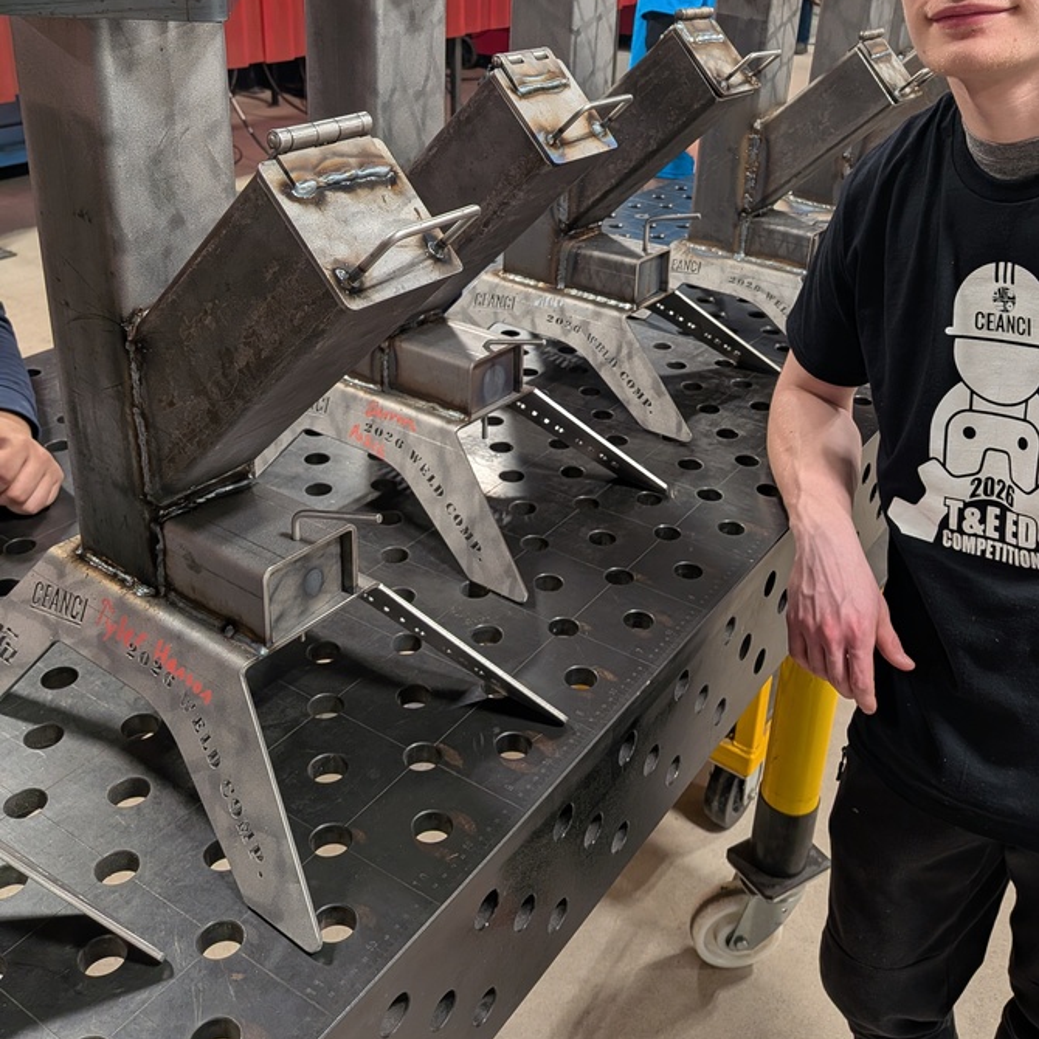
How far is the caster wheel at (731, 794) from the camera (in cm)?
200.5
